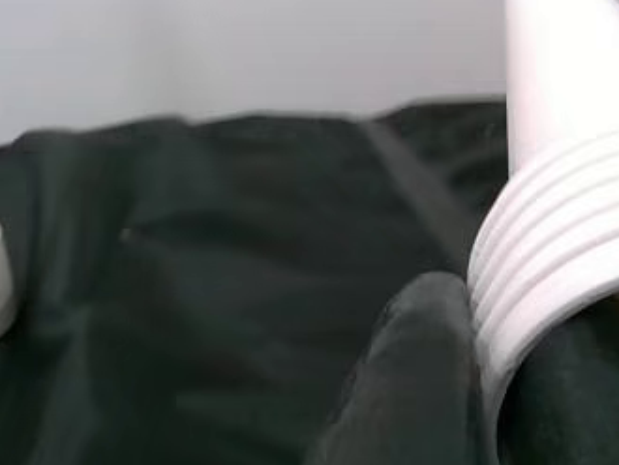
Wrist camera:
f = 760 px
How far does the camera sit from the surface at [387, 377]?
Somewhere near 2.6 inches.

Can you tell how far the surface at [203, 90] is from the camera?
It's 19.0 inches away.

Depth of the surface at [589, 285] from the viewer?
It's 2.5 inches away.

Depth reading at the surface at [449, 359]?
Close to 2.5 inches.

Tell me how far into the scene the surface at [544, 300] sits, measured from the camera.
Estimated at 2.6 inches.

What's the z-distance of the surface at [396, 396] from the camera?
Its depth is about 2.5 inches.

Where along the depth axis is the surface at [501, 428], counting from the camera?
Approximately 2.9 inches.

